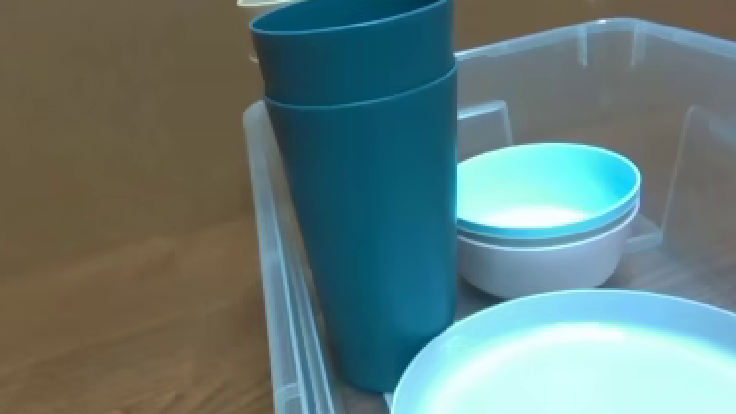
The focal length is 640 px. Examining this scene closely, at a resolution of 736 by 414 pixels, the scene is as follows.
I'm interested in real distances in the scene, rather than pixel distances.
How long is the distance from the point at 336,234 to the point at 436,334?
0.084 m

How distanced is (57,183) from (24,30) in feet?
0.439

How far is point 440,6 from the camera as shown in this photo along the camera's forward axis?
0.864 feet

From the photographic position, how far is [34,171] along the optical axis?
0.551 metres

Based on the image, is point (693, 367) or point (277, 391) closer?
point (277, 391)

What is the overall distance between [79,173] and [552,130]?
404mm

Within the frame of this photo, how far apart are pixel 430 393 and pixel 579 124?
26.3 cm

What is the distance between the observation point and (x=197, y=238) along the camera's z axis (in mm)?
581

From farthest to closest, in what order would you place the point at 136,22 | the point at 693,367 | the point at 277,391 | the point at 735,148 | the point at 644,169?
the point at 136,22 > the point at 644,169 > the point at 735,148 > the point at 693,367 > the point at 277,391

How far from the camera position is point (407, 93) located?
0.871 ft

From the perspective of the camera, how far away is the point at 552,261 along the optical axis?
14.53 inches

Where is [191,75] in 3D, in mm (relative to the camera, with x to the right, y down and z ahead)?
(-155, -115, 556)

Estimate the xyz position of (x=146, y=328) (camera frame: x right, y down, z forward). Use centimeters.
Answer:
(-16.6, 9.1, 45.7)

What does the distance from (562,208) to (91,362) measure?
34.2 cm

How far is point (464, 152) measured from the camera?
47.1 centimetres

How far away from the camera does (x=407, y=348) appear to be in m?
0.331

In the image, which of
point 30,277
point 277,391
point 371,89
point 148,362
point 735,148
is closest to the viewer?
point 277,391

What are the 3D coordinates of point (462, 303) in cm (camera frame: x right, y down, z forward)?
(6.0, 6.3, 41.8)

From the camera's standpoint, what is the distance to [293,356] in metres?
0.199

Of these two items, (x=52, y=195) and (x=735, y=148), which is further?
(x=52, y=195)

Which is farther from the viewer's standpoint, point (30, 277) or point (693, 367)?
point (30, 277)

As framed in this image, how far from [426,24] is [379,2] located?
61mm

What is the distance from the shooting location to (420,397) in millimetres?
308
